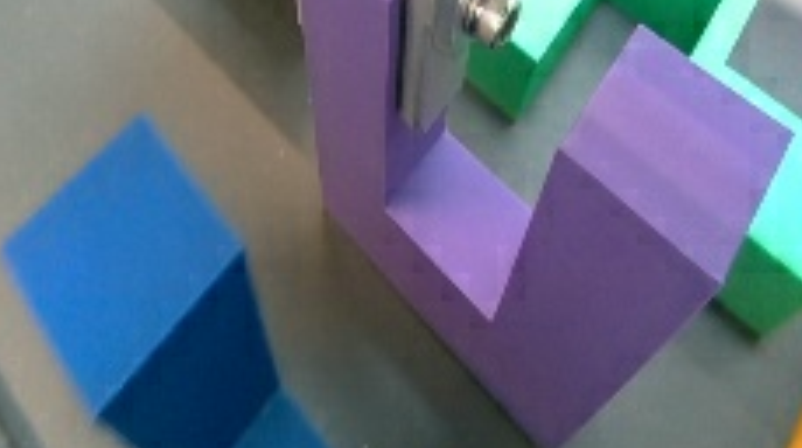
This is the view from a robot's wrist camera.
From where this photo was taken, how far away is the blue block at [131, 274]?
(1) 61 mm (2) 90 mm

2

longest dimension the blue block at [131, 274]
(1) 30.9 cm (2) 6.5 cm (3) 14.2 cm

2

